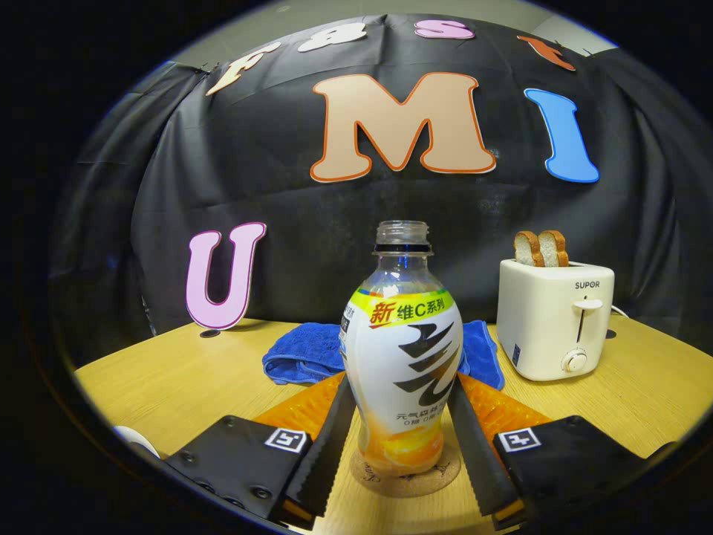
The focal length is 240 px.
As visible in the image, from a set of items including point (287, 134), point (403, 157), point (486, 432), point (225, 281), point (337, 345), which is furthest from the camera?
point (225, 281)

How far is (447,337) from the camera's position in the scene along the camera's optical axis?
102 mm

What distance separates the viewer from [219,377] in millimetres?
305

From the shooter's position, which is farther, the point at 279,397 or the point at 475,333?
the point at 475,333

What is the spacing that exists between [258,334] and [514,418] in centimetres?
54.1

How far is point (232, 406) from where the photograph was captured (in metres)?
0.232

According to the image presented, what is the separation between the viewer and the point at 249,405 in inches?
9.51

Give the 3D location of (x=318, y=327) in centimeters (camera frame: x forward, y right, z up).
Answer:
(42.4, -7.3, -12.4)

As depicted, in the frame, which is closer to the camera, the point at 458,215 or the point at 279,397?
the point at 279,397

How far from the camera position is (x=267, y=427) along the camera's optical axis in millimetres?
78

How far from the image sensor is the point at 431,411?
0.110 m

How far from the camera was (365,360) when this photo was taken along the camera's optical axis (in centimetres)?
11.0

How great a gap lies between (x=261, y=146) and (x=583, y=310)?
75.7 centimetres

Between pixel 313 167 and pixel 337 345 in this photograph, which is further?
pixel 313 167

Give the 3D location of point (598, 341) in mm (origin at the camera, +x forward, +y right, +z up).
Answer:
(160, 294, -107)

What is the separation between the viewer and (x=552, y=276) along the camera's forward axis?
0.643 ft

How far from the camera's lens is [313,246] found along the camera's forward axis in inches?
21.65

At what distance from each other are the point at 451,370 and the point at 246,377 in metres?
0.341

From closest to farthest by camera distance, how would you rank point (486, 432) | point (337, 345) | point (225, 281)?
point (486, 432), point (337, 345), point (225, 281)

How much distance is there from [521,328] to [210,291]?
2.418 ft

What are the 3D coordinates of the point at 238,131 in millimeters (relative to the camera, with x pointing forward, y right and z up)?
(533, -385, 452)

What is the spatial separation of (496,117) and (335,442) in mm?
667
